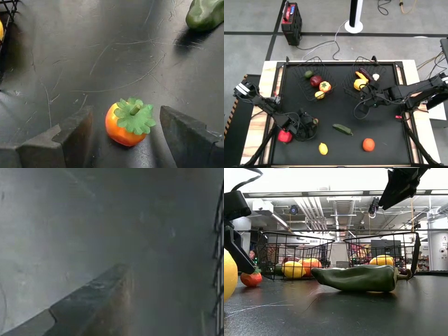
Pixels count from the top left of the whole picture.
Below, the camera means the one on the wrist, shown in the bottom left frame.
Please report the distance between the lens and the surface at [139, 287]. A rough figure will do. 12 inches, roughly.
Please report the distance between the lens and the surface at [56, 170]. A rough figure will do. 14 inches, roughly.
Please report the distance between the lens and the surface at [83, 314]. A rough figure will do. 3 inches, roughly.
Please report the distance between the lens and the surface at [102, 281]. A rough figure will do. 4 inches, roughly.
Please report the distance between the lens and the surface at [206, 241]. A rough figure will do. 13 inches, roughly.
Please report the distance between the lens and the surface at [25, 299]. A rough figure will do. 12 inches, roughly.
